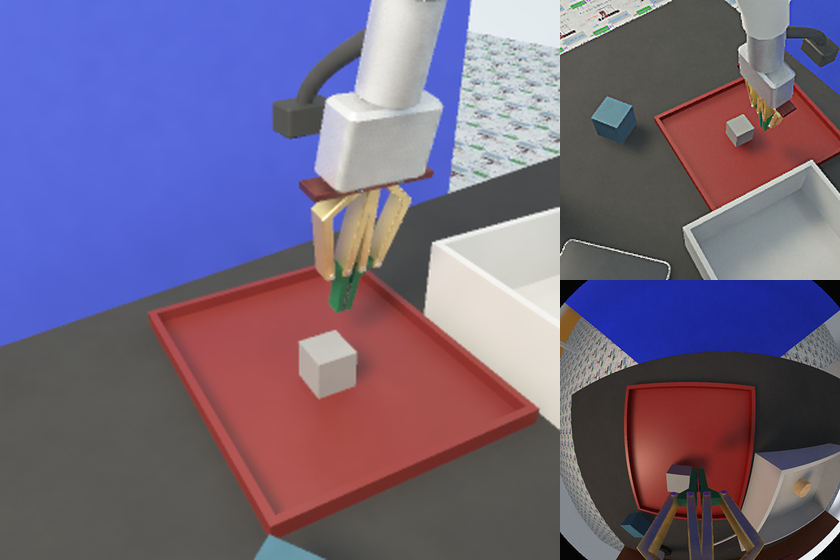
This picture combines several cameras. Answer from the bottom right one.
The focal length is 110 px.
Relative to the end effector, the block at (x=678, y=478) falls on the left.
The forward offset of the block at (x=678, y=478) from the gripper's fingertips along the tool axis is 1.0 cm.
